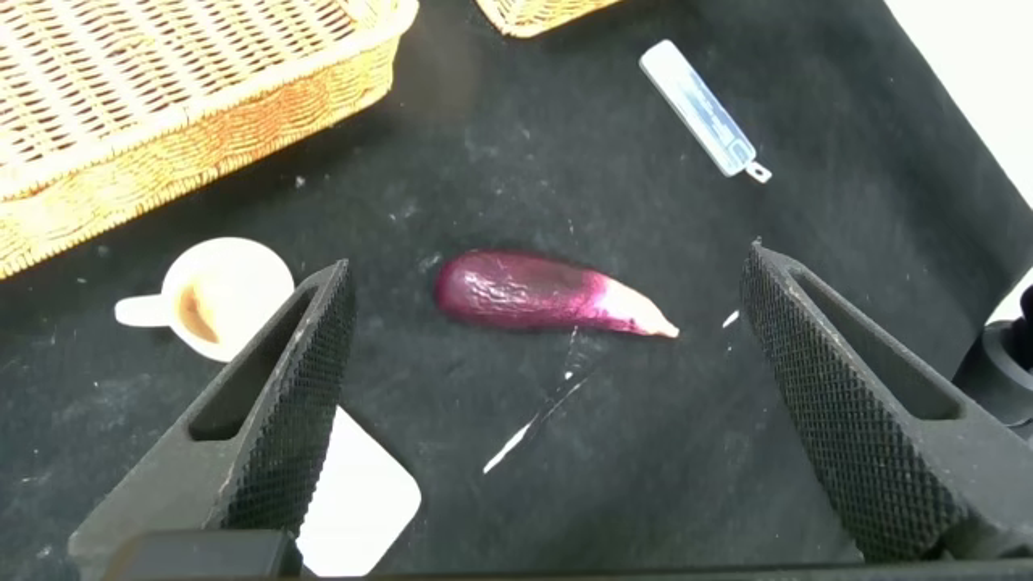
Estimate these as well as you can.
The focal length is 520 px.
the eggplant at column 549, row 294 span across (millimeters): 40
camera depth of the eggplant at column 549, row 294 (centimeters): 30.6
